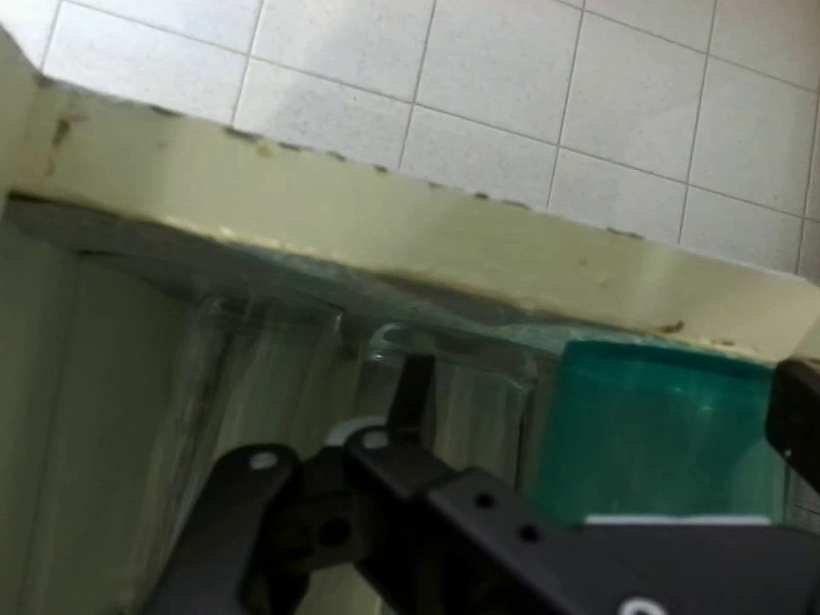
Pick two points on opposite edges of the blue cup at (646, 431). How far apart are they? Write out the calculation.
True size ≈ 5.9 cm
Edges: (542, 431), (764, 431)
Size in the image = 764 - 542 = 222 px
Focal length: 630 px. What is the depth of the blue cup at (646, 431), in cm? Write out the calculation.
Distance = focal length · true size / size in the image = 630 · 5.9 / 222 = 16.7 cm
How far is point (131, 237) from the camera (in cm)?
13.8
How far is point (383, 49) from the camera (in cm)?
43.6
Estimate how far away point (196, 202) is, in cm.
11.7
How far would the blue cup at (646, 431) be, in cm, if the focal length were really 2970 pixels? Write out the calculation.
Distance = focal length · true size / size in the image = 2970 · 5.9 / 222 = 78.9 cm
